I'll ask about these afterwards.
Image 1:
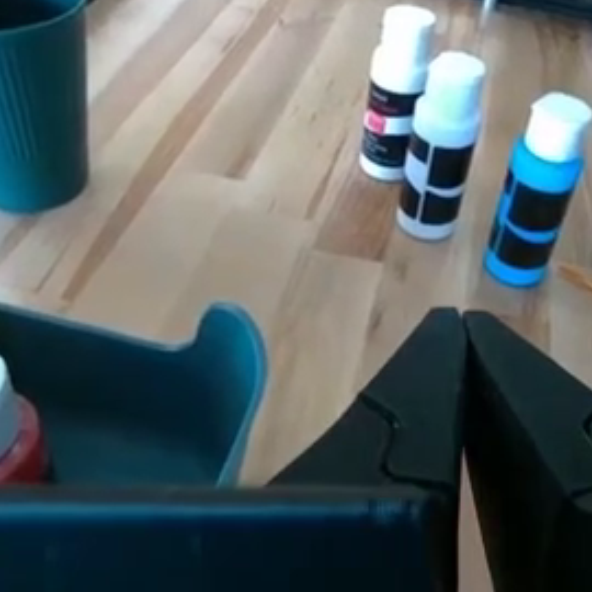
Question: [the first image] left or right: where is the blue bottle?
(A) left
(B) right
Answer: (B) right

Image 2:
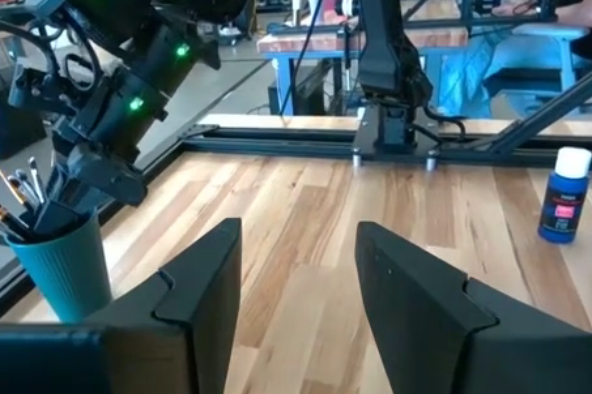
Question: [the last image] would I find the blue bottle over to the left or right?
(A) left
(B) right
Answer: (B) right

